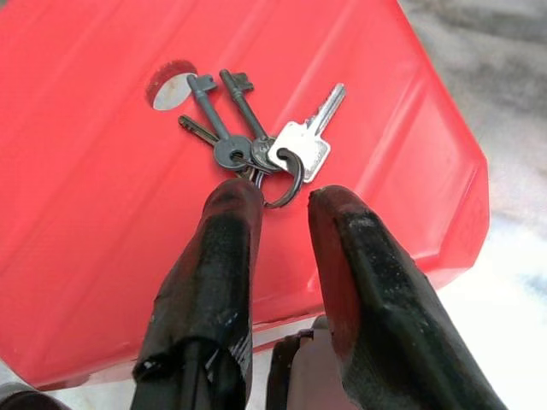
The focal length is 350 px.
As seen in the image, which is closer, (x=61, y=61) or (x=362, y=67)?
(x=362, y=67)

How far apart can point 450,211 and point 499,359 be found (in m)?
0.45

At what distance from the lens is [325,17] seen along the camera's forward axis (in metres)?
0.17

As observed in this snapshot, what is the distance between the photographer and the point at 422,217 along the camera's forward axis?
139 millimetres

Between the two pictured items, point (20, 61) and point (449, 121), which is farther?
point (20, 61)

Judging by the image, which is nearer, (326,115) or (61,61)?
(326,115)

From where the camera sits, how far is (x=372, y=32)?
164 millimetres

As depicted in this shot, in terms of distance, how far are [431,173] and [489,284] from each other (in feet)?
1.47

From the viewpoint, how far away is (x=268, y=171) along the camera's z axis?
147 millimetres

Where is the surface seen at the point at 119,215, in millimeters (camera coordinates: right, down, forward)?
(-69, 7, 156)

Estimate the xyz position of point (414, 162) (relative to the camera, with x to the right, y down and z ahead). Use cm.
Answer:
(6.1, -1.6, 14.4)

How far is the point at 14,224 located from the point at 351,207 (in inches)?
6.58

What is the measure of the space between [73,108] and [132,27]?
0.191 feet

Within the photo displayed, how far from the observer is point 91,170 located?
16.7 cm

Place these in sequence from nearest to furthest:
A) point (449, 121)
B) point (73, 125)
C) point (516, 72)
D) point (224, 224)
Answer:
point (224, 224), point (449, 121), point (73, 125), point (516, 72)

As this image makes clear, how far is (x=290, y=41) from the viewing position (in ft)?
0.56

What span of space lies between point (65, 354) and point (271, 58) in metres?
0.16

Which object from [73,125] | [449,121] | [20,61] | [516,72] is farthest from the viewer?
[516,72]

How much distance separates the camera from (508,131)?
559 millimetres

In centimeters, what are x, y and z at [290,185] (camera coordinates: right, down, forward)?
(0.8, -0.6, 14.7)

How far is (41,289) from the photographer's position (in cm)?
15.4

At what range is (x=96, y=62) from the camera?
0.634ft
